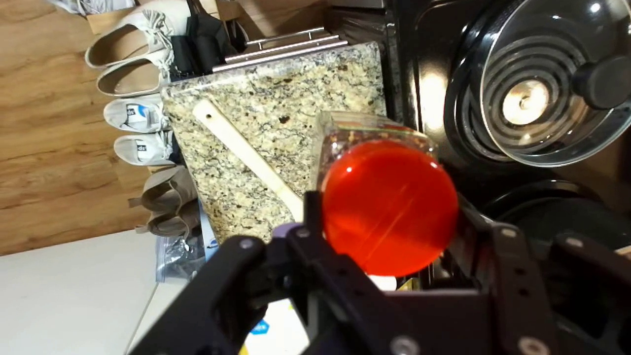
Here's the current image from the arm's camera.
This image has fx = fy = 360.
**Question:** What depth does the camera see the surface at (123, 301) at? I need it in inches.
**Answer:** About 42.5 in from the camera.

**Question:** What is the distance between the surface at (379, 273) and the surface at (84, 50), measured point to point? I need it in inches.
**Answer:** Straight line: 54.1 in.

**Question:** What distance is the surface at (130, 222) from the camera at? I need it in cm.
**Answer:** It's roughly 146.3 cm from the lens.

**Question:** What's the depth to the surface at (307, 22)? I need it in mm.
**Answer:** It's about 1186 mm away.

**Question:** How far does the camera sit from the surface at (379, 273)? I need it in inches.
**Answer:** It's roughly 6.1 in from the lens.

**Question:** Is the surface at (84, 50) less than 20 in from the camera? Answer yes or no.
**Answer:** no

